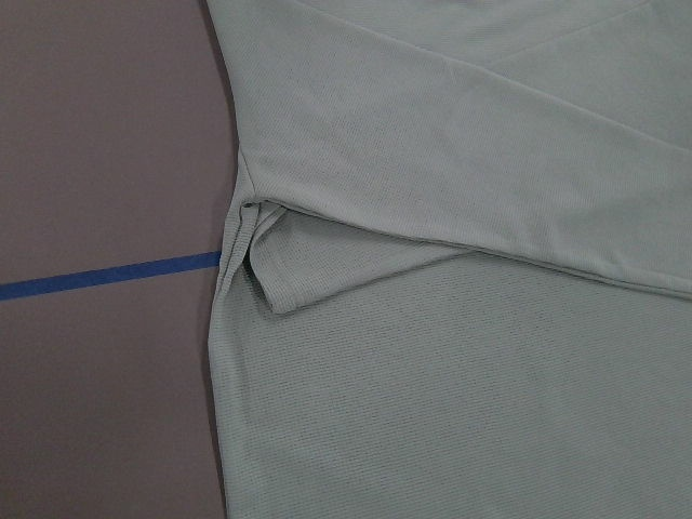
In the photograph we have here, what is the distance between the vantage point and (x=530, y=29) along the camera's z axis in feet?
1.443

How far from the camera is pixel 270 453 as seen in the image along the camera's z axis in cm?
29.3

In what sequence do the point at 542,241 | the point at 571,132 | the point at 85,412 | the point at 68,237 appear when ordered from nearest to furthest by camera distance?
the point at 85,412
the point at 68,237
the point at 542,241
the point at 571,132

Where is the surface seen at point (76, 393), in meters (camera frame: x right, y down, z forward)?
(-0.154, 0.075, 0.287)

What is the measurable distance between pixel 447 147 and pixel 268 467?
0.255 metres

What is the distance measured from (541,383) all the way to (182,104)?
314mm

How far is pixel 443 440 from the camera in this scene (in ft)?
1.026

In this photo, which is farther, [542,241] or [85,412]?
[542,241]

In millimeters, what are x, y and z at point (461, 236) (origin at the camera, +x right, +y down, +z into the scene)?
(81, -19, 357)

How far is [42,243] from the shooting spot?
31.1cm

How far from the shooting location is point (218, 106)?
36.3 cm

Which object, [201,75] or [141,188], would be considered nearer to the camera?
[141,188]

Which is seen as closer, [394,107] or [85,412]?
[85,412]

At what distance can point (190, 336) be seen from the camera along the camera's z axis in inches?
12.12

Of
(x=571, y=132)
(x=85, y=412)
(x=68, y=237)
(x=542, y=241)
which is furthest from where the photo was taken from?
(x=571, y=132)

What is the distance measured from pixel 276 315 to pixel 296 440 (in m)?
0.077

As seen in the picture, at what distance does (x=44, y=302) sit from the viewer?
300 millimetres

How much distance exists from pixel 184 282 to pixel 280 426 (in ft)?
0.353

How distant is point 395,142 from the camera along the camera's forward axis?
0.375 metres

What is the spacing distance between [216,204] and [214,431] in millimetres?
145

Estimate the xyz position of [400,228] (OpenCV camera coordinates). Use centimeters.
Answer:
(3.8, -2.4, 35.1)

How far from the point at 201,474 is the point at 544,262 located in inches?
10.52

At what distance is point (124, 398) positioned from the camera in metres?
0.290
